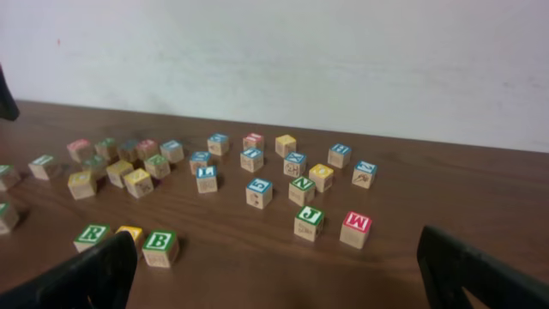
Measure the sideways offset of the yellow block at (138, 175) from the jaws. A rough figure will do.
left 8 in

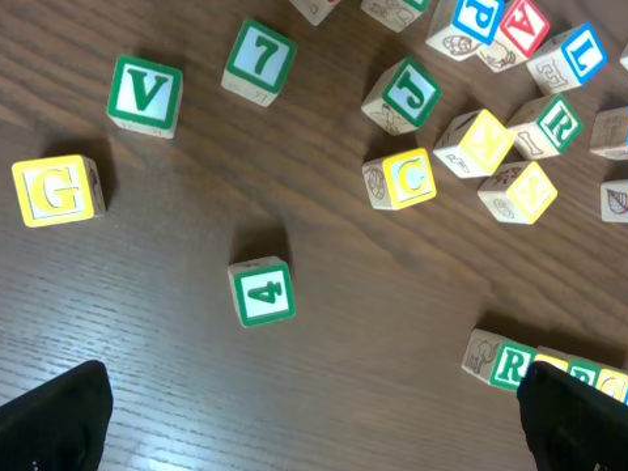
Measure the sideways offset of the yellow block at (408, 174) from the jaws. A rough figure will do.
right 2 in

